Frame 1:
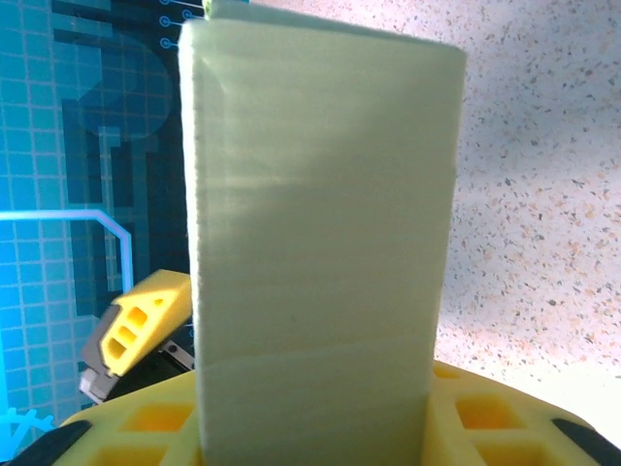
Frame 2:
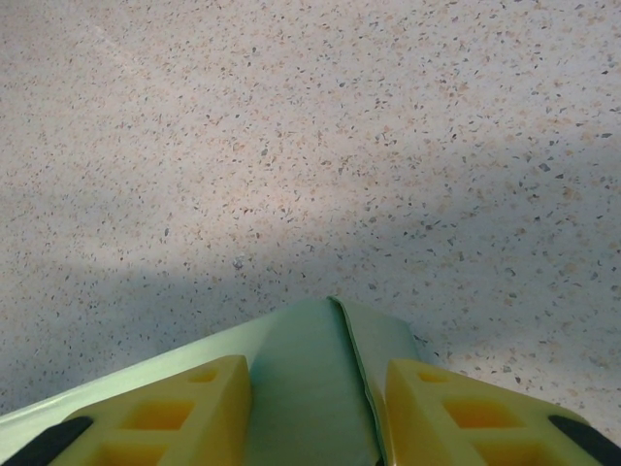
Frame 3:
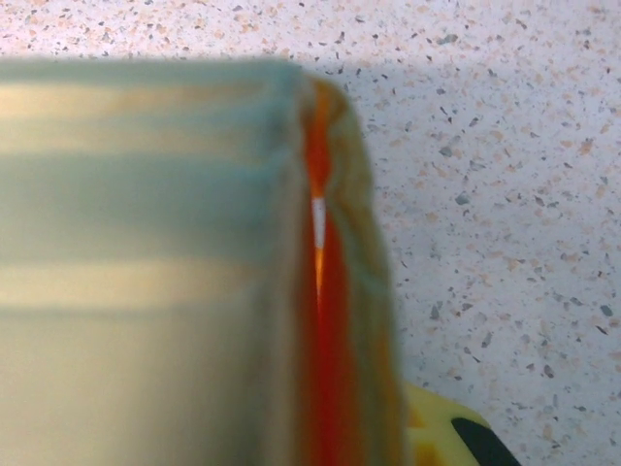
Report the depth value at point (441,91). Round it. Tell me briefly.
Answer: About 13 centimeters.
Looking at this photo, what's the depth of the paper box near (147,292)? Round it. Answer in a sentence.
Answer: It's roughly 12 centimeters from the lens.
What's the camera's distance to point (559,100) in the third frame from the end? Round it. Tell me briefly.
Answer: About 20 centimeters.
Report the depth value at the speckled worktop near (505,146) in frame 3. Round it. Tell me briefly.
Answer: Depth: 12 centimeters.
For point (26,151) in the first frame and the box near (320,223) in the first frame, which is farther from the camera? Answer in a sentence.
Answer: Point (26,151) in the first frame is the more distant one.
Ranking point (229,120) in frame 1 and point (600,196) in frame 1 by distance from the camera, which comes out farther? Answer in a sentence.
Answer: Point (600,196) in frame 1 is farther.
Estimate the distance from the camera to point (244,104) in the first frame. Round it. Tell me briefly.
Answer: Close to 5 centimeters.
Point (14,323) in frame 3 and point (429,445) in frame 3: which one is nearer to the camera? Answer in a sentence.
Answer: Pretty sure it's point (429,445) in frame 3.
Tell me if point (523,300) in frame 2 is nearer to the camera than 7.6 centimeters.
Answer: No.
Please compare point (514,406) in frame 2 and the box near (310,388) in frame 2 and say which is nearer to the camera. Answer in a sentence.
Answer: Point (514,406) in frame 2 sits closer.
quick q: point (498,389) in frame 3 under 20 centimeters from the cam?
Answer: Yes.
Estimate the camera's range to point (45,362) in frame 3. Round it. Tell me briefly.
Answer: Roughly 11 centimeters.
